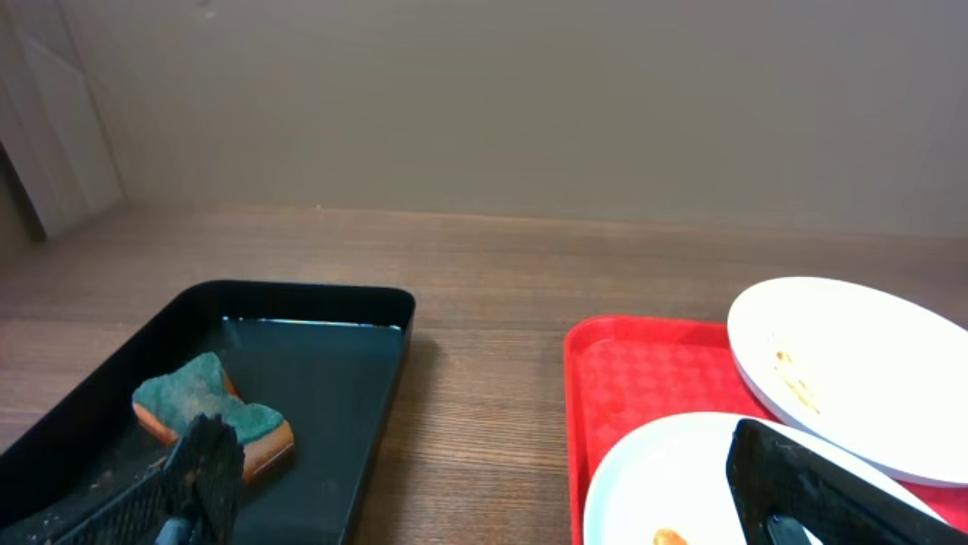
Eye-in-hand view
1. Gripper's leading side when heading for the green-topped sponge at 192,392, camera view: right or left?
Left.
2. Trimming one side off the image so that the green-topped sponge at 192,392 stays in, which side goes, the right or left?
Right.
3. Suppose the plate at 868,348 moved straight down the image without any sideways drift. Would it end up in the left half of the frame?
No.
